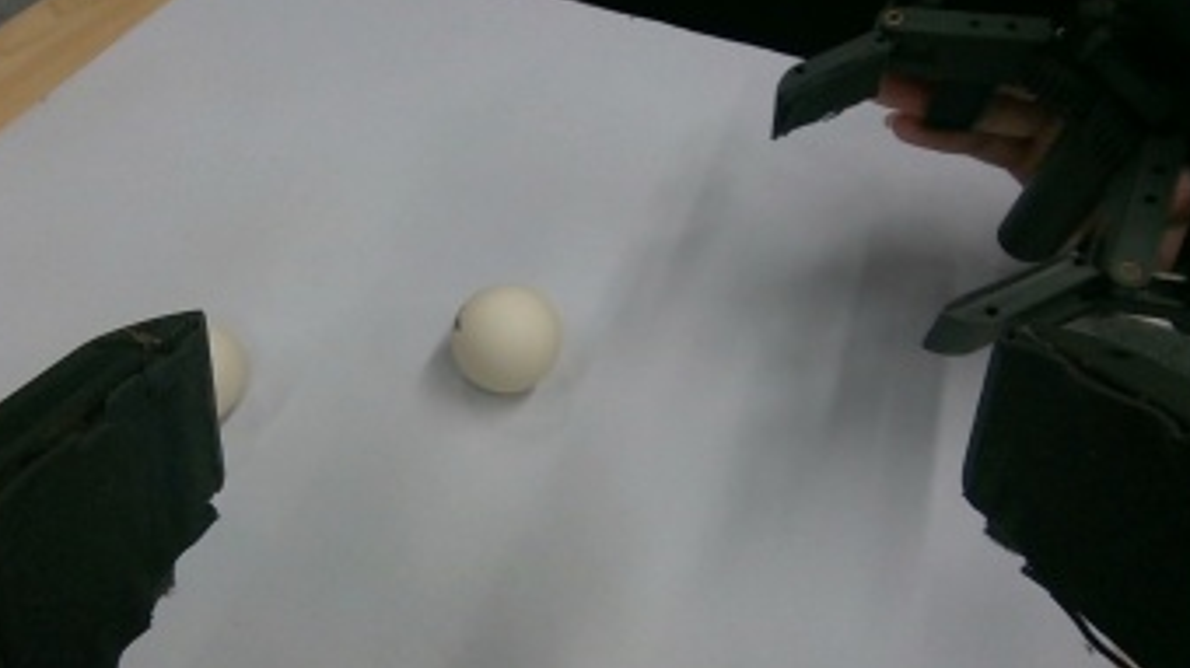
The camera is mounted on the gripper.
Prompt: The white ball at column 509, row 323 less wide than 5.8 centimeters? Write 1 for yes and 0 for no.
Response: 1

